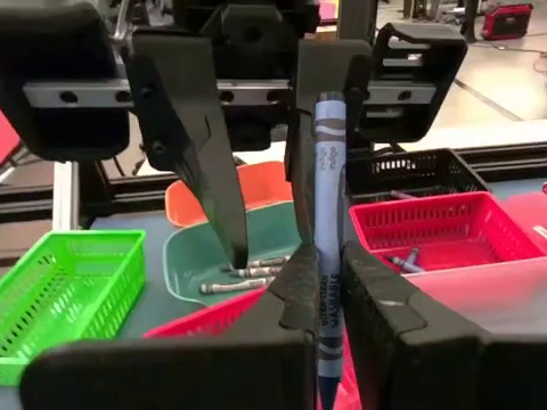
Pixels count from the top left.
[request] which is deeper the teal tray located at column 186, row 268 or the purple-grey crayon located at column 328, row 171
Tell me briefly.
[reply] The teal tray, I'd say.
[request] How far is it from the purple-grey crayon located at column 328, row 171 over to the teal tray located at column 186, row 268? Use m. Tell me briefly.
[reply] About 0.314 m, straight-line.
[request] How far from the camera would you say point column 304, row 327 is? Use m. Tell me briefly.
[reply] 0.061 m from the camera.
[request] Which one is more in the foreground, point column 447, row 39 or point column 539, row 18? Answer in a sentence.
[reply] That would be point column 447, row 39.
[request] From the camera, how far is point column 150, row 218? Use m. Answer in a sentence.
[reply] The depth is 0.507 m.
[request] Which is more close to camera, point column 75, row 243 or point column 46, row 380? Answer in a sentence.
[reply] Point column 46, row 380 is closest.
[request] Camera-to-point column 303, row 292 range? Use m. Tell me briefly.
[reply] About 0.074 m.
